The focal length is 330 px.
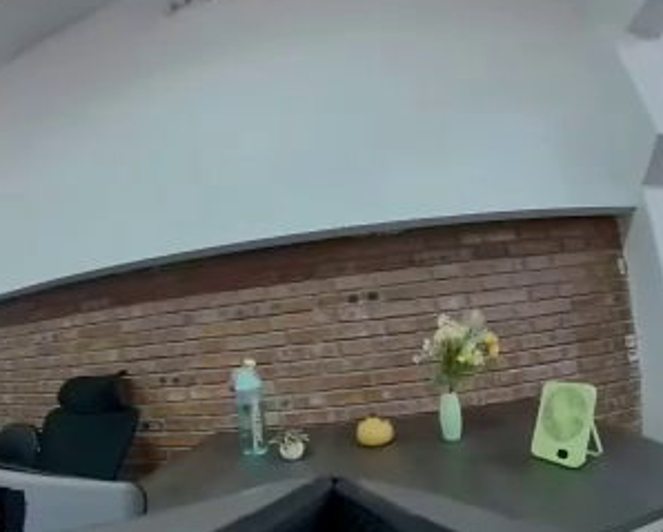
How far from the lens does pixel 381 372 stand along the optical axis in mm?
1147

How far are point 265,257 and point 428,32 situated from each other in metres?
1.167

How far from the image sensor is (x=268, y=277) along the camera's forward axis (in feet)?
4.145

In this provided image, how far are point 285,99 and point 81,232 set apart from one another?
3.287 ft

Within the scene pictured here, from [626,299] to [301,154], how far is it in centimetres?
141.0

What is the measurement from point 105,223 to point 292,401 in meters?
1.037

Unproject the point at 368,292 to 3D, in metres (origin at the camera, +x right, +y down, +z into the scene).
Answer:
(0.133, 0.096, 1.215)

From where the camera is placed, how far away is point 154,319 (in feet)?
4.184

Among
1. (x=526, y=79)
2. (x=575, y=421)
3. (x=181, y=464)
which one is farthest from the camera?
(x=526, y=79)

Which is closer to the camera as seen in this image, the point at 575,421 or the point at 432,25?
the point at 575,421

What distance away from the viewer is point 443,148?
1162 mm

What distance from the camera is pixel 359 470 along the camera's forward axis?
2.195ft

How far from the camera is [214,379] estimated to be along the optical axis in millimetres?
1198

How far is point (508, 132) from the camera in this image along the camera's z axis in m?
1.156

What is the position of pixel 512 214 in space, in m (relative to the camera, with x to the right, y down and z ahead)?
(0.645, -0.196, 1.126)

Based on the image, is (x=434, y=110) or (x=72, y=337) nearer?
(x=434, y=110)

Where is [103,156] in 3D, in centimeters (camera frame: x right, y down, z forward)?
(-99.2, -50.3, 131.4)

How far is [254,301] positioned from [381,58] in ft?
3.560

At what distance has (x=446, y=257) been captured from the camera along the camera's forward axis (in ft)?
3.991

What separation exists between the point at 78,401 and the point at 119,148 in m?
1.067

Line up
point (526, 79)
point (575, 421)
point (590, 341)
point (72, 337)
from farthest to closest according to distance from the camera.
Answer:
point (72, 337)
point (526, 79)
point (590, 341)
point (575, 421)

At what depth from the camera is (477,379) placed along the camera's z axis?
1.107m

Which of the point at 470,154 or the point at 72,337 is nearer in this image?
the point at 470,154
